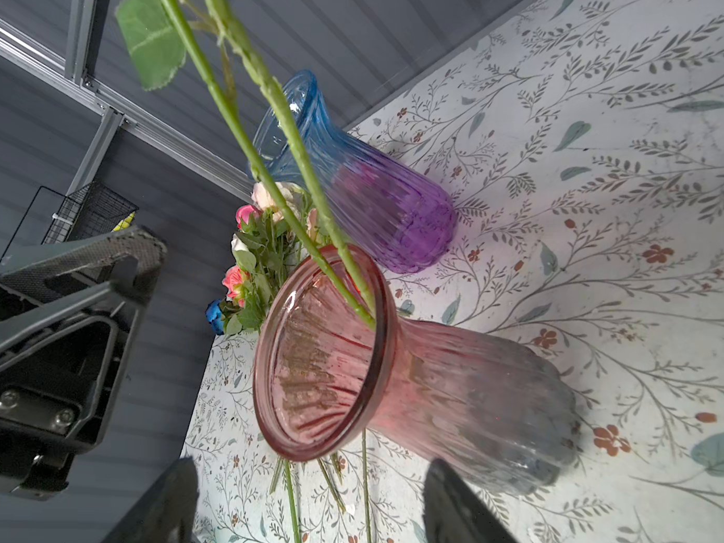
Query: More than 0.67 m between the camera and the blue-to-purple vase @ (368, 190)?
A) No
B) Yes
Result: A) No
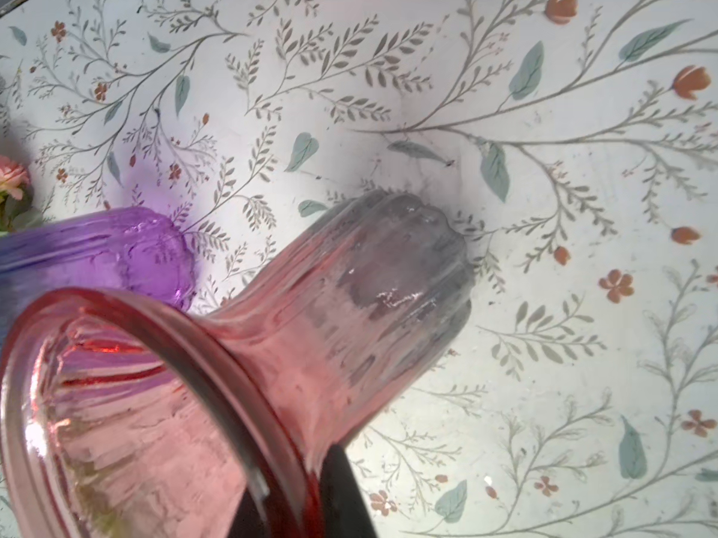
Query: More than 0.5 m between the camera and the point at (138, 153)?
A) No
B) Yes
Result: A) No
